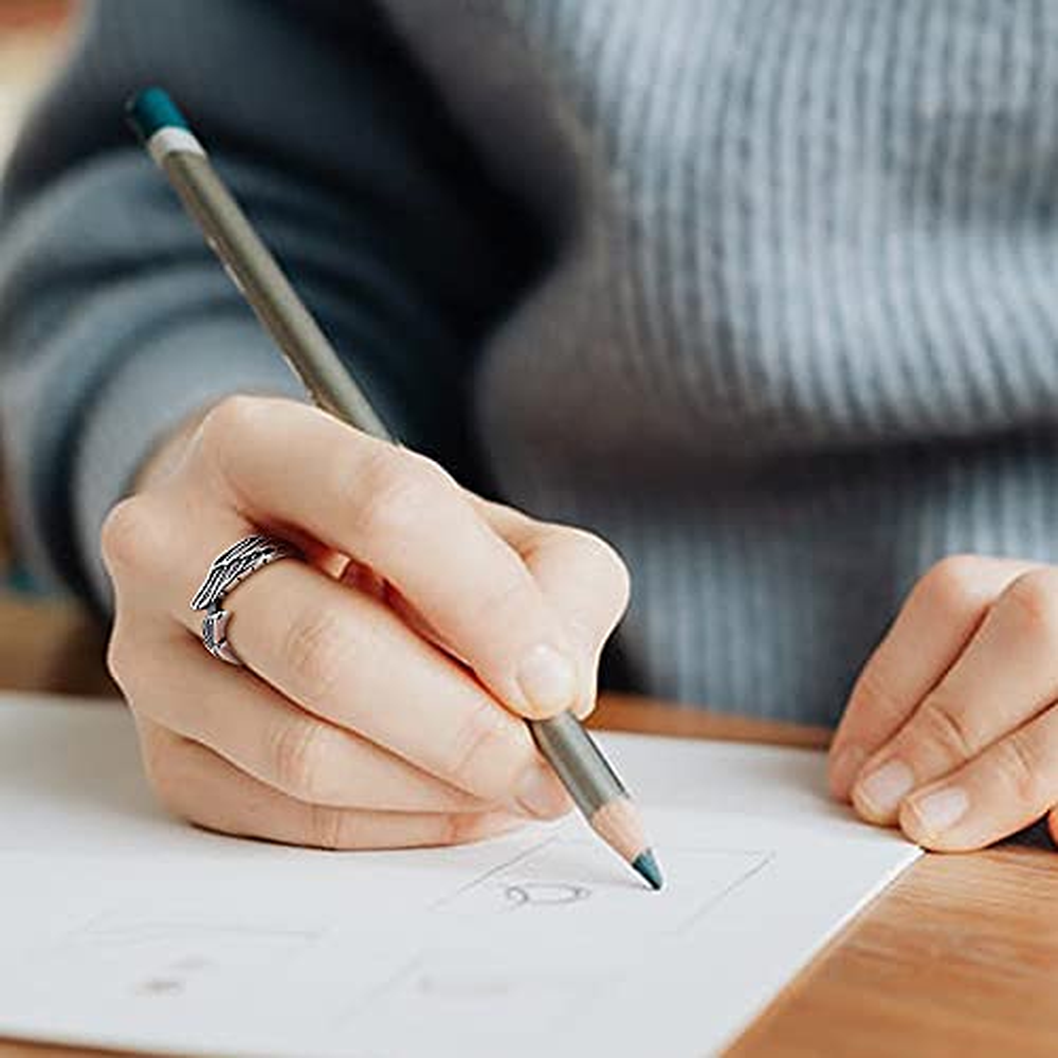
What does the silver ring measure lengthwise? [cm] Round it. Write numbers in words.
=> two centimetres
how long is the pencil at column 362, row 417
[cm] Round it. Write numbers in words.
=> sixteen centimetres
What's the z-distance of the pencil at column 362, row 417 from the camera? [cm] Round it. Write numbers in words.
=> fifty-five centimetres
